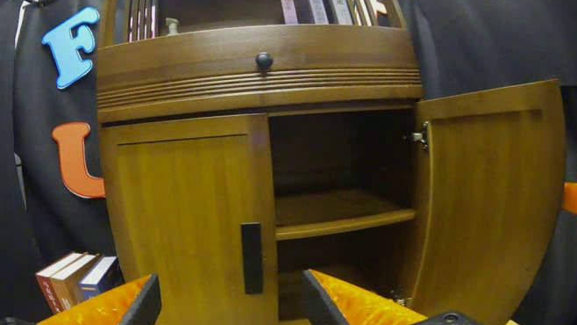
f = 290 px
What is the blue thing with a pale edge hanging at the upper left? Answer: A letter F.
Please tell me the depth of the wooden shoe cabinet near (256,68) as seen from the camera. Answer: 15.4 inches
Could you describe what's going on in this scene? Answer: A brown wooden cabinet stands in front of dark drapery, with some books on its upper part and a few more down at the lower left. Colourful letters hang on the left, and a gripper with orange fingers reaches in from the bottom of the view.
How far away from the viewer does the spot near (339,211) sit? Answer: 21.0 inches
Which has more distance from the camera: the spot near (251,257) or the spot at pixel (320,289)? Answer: The spot near (251,257)
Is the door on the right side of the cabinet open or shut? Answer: The right-hand door is open.
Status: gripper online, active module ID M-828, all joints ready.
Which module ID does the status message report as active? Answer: The active module ID is M-828.
